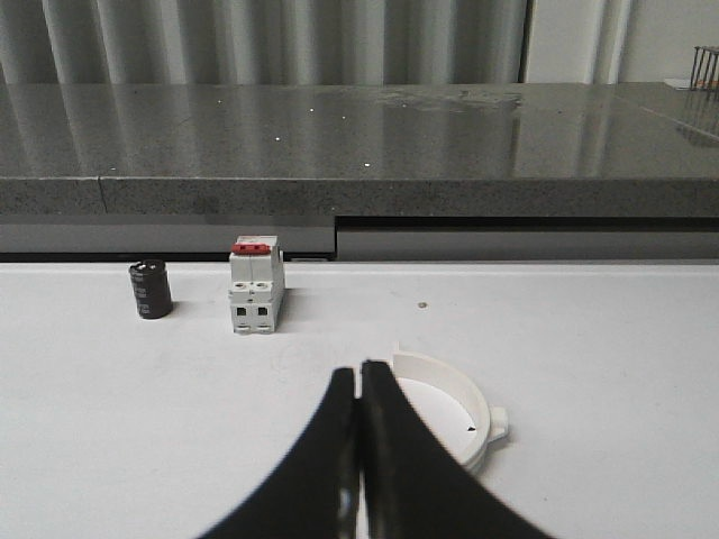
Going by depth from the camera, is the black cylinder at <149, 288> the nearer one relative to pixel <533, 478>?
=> no
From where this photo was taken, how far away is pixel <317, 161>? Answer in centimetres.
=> 59.1 cm
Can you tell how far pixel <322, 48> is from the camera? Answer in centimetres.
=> 105.6 cm
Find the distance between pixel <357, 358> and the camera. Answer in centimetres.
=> 44.0 cm
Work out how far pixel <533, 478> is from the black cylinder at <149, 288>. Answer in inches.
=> 13.3 in
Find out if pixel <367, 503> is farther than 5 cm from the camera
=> yes
